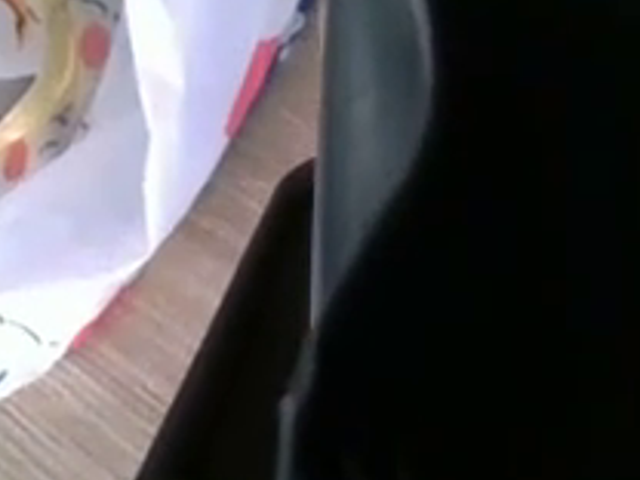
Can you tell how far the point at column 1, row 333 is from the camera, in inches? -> approximately 9.6 inches
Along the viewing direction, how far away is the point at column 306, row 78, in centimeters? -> approximately 26.2 centimeters
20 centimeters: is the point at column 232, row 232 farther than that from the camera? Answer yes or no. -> yes
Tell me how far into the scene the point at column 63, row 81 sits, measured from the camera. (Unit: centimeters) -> approximately 29.0 centimeters
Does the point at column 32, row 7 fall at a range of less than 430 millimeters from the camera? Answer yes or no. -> yes
